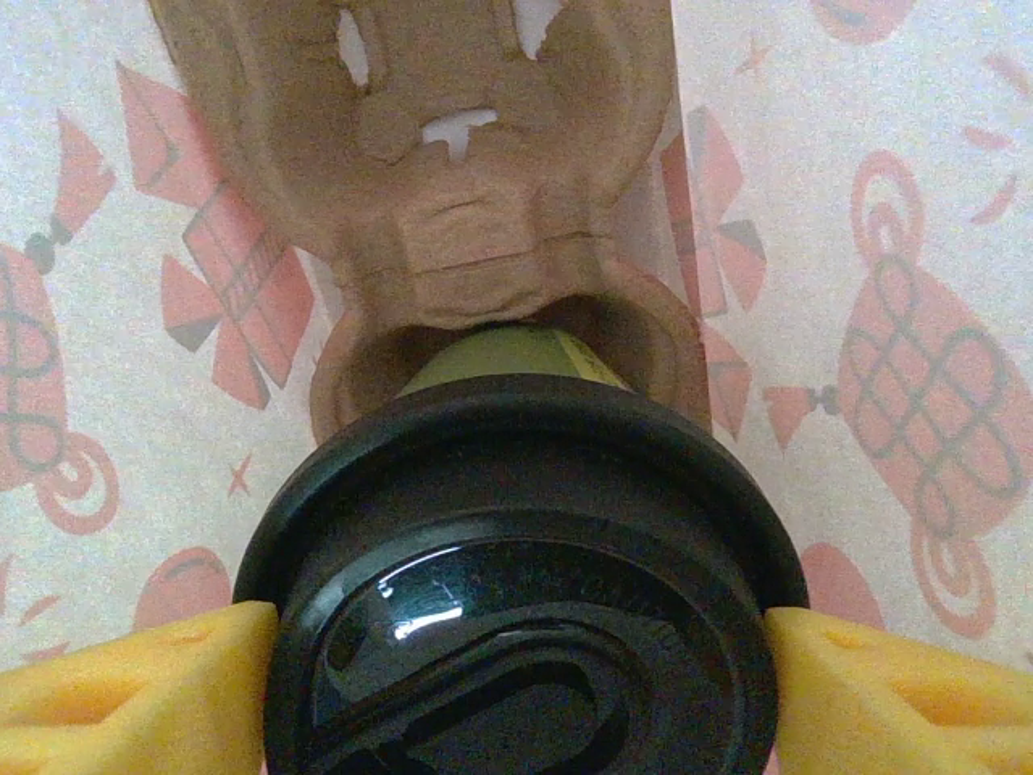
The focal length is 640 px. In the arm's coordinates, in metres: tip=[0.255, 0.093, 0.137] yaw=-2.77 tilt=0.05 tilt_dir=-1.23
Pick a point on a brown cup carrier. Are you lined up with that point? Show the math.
Brown cup carrier: at (439, 246)
Where the gripper would land: (520, 638)
Gap right in the image: about -0.020 m
Gap up in the image: about 0.043 m
Image right, in the arm's axes = (cos(yaw), sin(yaw)) = (cos(-2.77), sin(-2.77)) = (-0.932, -0.363)
Image up, in the arm's axes = (-sin(yaw), cos(yaw)) = (0.363, -0.932)
Move = gap right * image right + gap up * image up = -0.020 * (-0.932, -0.363) + 0.043 * (0.363, -0.932) = (0.034, -0.033) m
Target = tip + move = (0.255, 0.093) + (0.034, -0.033) = (0.289, 0.060) m
Distance to move = sqrt(0.034^2 + (-0.033)^2) = 0.047 m
Lined up (within 0.02 m)? 0.047 >= 0.02, so no
